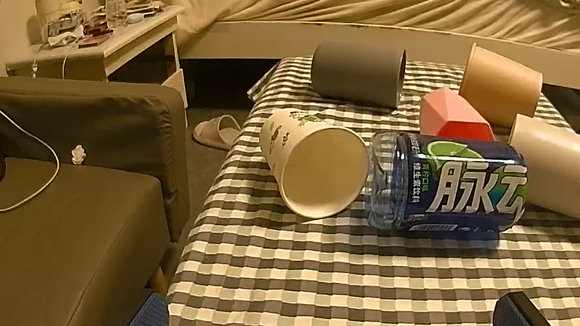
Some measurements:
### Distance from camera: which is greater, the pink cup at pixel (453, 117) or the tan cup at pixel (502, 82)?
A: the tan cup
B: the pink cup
A

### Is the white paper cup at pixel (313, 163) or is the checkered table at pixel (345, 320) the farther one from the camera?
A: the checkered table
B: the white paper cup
B

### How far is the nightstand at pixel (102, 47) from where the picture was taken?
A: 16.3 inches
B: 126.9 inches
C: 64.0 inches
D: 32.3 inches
D

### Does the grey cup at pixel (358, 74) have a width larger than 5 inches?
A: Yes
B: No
B

